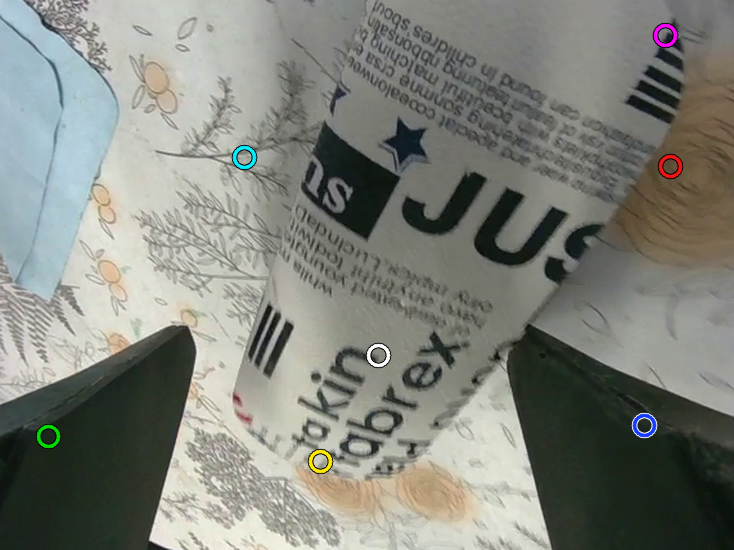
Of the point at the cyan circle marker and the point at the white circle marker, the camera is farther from the point at the cyan circle marker.
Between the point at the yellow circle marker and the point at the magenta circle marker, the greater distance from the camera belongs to the point at the yellow circle marker.
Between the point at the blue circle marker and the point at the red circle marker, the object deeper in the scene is the point at the red circle marker.
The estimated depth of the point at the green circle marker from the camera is 0.080 m.
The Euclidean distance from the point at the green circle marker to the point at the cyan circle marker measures 0.109 m.
